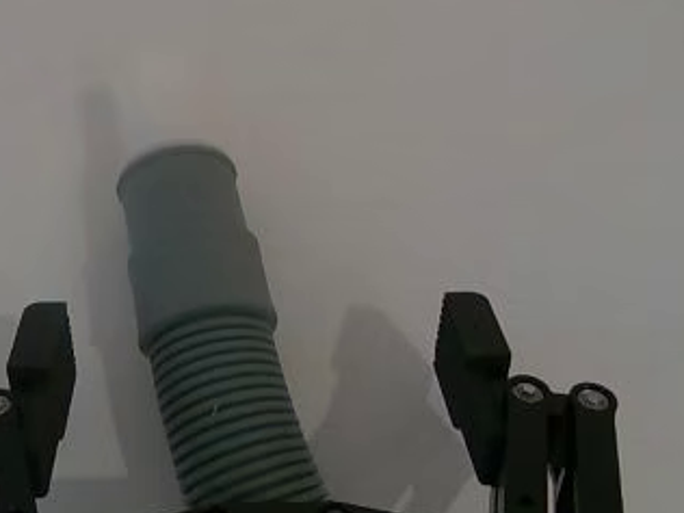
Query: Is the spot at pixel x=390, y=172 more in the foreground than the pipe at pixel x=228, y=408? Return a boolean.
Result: false
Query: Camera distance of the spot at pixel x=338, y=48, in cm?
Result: I'd say 21.8 centimeters.
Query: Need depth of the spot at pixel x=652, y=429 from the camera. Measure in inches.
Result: 7.7 inches from the camera.
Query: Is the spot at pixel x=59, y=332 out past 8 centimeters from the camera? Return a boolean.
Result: true
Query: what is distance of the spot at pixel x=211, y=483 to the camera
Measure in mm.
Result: It's roughly 149 millimeters from the lens.
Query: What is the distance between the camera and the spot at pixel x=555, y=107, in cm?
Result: Around 22.5 centimeters.
